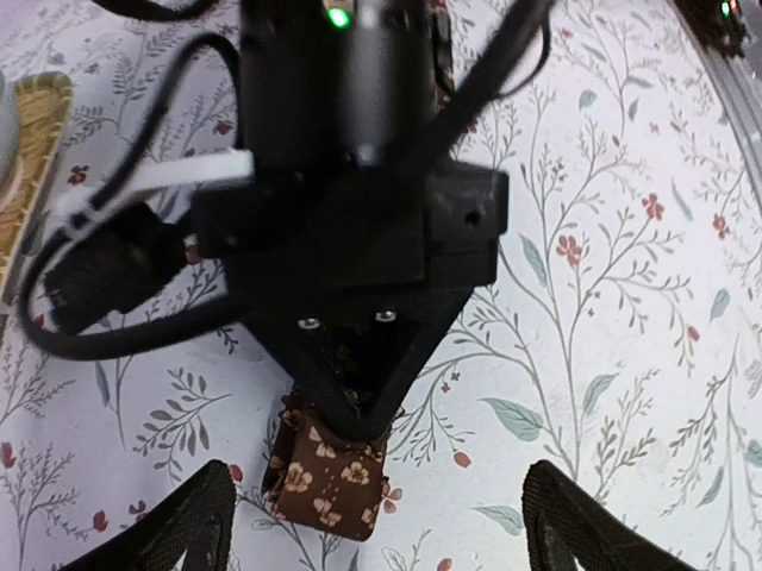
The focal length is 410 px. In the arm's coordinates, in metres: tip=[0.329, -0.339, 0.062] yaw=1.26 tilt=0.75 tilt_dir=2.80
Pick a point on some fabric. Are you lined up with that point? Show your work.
Fabric: at (607, 359)
Spot straight below the gripper: (375, 459)
Error right in the picture: about 0.114 m
Error up in the picture: about 0.035 m
Picture right, in the arm's axes = (cos(yaw), sin(yaw)) = (cos(1.26), sin(1.26)) = (0.306, 0.952)
Picture up, in the arm's axes = (-sin(yaw), cos(yaw)) = (-0.952, 0.306)
Move = error right * picture right + error up * picture up = 0.114 * (0.306, 0.952) + 0.035 * (-0.952, 0.306) = (0.002, 0.119) m
Target = tip + move = (0.329, -0.339) + (0.002, 0.119) = (0.331, -0.220) m
Distance to move = sqrt(0.002^2 + 0.119^2) = 0.119 m
Lined up (within 0.02 m)? 0.119 >= 0.02, so no
